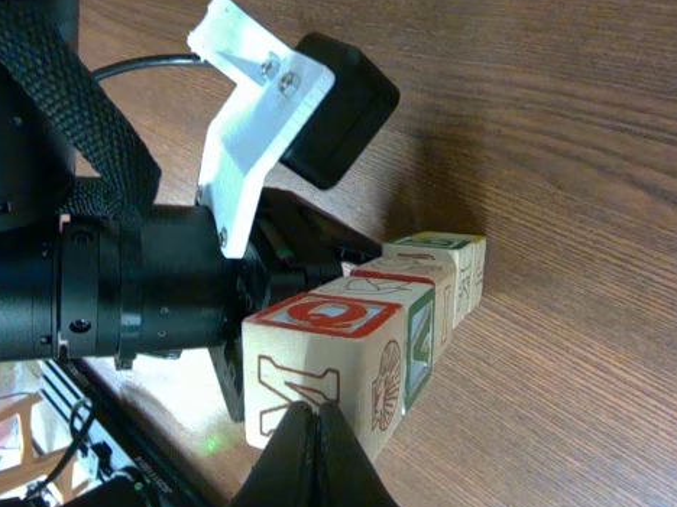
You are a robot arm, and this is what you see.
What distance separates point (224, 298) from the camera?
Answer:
Approximately 0.165 m
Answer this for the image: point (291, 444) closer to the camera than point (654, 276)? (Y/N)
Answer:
Y
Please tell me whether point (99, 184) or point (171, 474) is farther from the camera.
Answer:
Point (171, 474)
